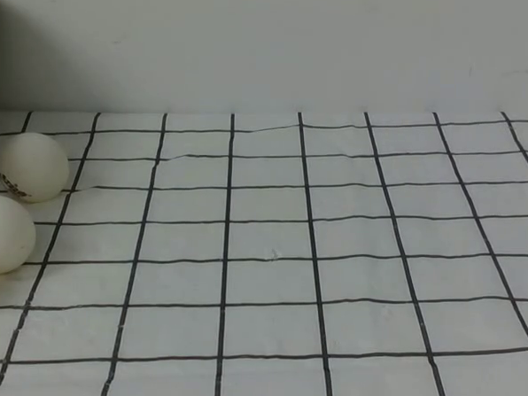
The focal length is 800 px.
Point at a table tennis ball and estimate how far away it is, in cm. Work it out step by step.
Location: (33, 163)
Edge pixels: (0, 172), (69, 162)
Size in pixels = √((69 - 0)² + (172 - 162)²) = 70 px
Physical size ≈ 4.0 cm
Distance = focal length × physical size / size in pixels = 800 × 4.0 / 70 = 45.7 cm
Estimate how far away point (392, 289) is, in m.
0.419
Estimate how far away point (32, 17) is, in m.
0.558
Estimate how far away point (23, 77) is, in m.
0.584
